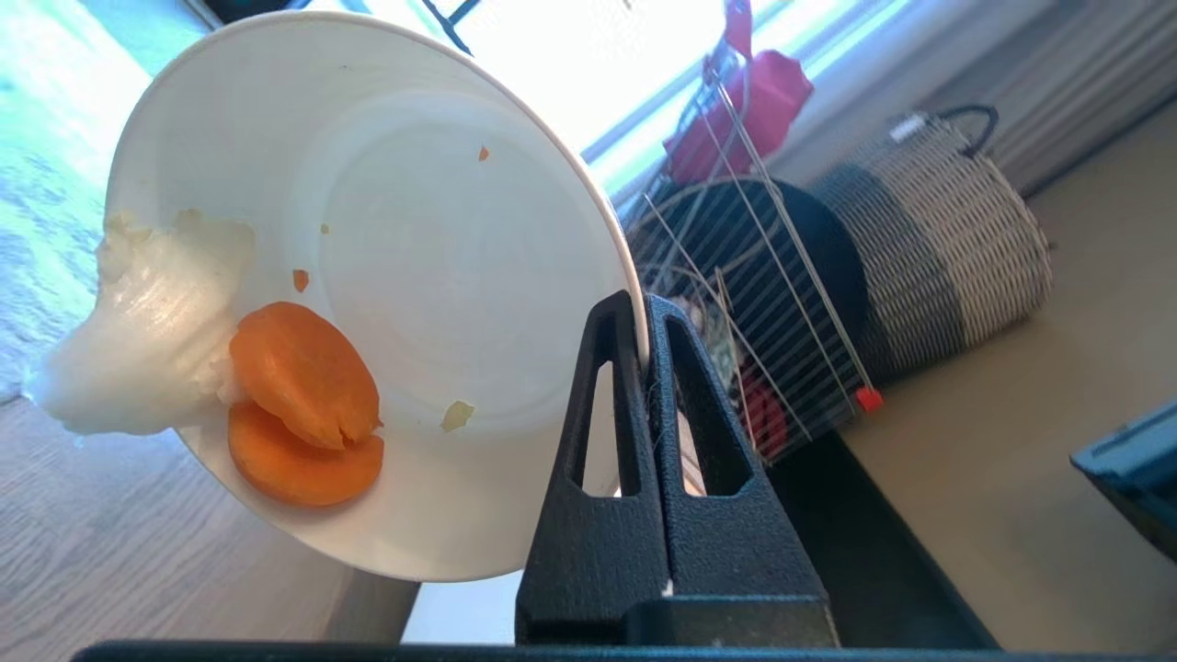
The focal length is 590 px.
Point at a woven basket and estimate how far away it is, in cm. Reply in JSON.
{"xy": [930, 208], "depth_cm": 90.9}
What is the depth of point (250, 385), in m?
0.151
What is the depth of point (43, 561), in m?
0.490
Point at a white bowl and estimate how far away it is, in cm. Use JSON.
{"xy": [316, 122], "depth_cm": 14.2}
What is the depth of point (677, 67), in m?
1.531
